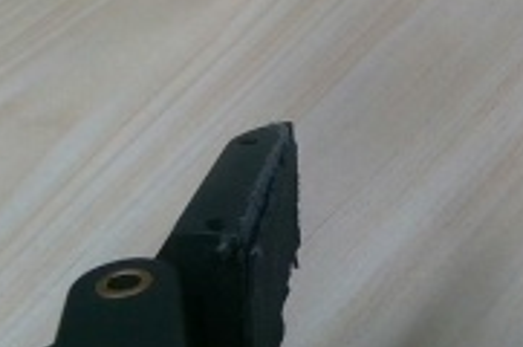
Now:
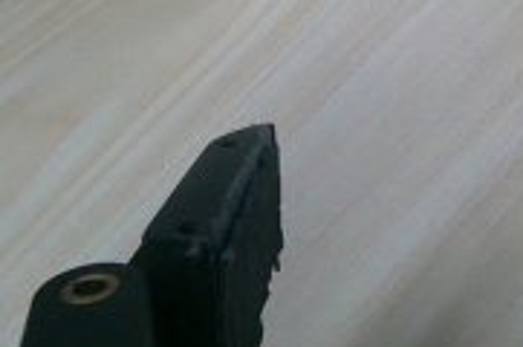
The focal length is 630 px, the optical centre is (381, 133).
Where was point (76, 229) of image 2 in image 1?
[69, 230]
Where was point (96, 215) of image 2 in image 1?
[89, 216]
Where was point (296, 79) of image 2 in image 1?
[285, 85]
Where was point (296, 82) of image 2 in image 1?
[285, 88]
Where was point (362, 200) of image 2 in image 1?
[349, 202]
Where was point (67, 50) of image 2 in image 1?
[61, 56]
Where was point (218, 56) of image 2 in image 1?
[209, 63]
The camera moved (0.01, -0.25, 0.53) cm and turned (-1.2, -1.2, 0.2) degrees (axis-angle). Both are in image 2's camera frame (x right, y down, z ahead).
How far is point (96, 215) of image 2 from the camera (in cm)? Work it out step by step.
Same point in image 1: (89, 216)
Lens distortion: small
Corrected for the turn = (89, 216) rotated by (1.2, 1.2, -0.2) degrees = (106, 203)
Shift in y = 203 - 215 = -12 px
Pixels from centre = 203 - 133 = 70 px
Depth = (focal length * move down - pixels from centre * move ahead) / shift = (630 * (-0.25) - 70 * 0.53) / (-12) = (-157.5 - 37.1) / (-12) = -194.6 / (-12) = 16.2 cm
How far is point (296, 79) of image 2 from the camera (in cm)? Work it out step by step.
Same point in image 1: (285, 85)
Lens distortion: small
Corrected for the turn = (285, 85) rotated by (1.2, 1.2, -0.2) degrees = (298, 72)
Shift in y = 72 - 79 = -7 px, too small to triangulate
Estimated depth: about 17.5 cm
